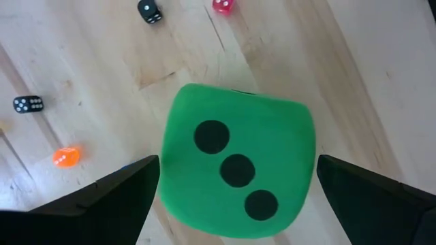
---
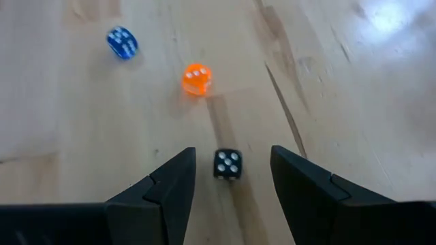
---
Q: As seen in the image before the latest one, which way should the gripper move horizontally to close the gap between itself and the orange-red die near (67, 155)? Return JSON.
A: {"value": "left"}
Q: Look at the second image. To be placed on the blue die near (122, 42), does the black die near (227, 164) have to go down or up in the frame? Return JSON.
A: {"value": "up"}
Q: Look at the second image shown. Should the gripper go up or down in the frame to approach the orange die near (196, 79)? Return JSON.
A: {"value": "up"}
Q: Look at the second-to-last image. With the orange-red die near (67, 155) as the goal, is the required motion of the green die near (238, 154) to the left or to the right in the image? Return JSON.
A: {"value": "left"}
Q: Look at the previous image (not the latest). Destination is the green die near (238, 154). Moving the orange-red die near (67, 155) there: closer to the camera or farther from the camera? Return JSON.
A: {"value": "closer"}
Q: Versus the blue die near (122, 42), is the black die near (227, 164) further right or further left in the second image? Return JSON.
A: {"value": "right"}
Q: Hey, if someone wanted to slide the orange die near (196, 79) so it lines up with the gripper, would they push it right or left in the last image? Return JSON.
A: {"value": "right"}
